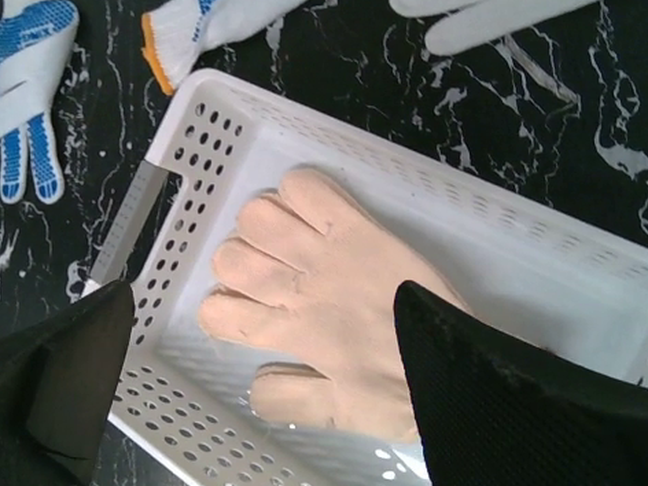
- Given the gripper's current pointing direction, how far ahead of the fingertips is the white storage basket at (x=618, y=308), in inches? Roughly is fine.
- about 3 inches
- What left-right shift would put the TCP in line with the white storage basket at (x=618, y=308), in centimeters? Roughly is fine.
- right by 19 centimeters
